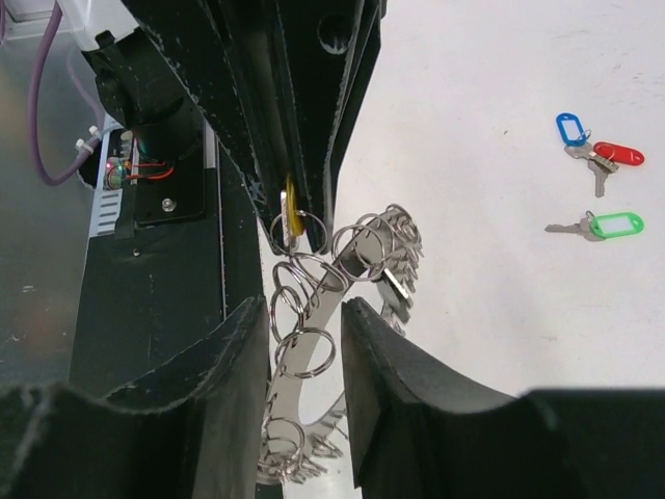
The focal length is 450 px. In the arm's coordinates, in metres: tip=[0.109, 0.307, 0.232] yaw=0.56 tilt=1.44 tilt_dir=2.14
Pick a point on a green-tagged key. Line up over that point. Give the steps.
Green-tagged key: at (620, 224)
Spot straight below the gripper: (326, 430)
Offset right in the picture ≈ 0.275 m
Offset up in the picture ≈ 0.175 m
Picture right, in the arm's axes = (cos(yaw), sin(yaw)) = (cos(0.56), sin(0.56)) = (0.847, 0.531)
Picture up, in the arm's axes = (-sin(yaw), cos(yaw)) = (-0.531, 0.847)
Move = offset right * picture right + offset up * picture up = 0.275 * (0.847, 0.531) + 0.175 * (-0.531, 0.847) = (0.140, 0.294) m
Goal = tip + move = (0.109, 0.307) + (0.140, 0.294) = (0.249, 0.601) m
Distance to move = sqrt(0.140^2 + 0.294^2) = 0.326 m
Lined up before the move (within 0.02 m)? 0.326 >= 0.02, so no
